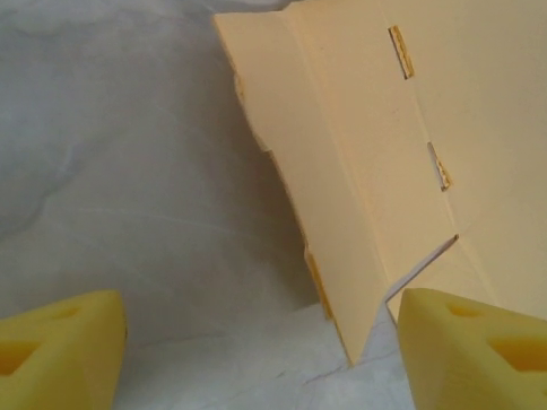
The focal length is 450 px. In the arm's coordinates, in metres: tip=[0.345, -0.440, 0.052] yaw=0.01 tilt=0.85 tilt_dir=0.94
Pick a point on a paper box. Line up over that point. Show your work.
Paper box: at (424, 103)
Going straight down, the gripper lands at: (202, 297)
Offset right in the image ≈ 0.091 m
Offset up in the image ≈ 0.065 m
Image right, in the arm's axes = (cos(yaw), sin(yaw)) = (cos(0.01), sin(0.01)) = (1.000, 0.010)
Image up, in the arm's axes = (-sin(yaw), cos(yaw)) = (-0.010, 1.000)
Move = offset right × image right + offset up × image up = 0.091 × (1.000, 0.010) + 0.065 × (-0.010, 1.000) = (0.090, 0.066) m
Target = tip + move = (0.345, -0.440) + (0.090, 0.066) = (0.435, -0.374) m
Length of the move = √(0.090² + 0.066²) = 0.112 m
Lined up to begin with (within 0.02 m)? 0.112 ≥ 0.02, so no
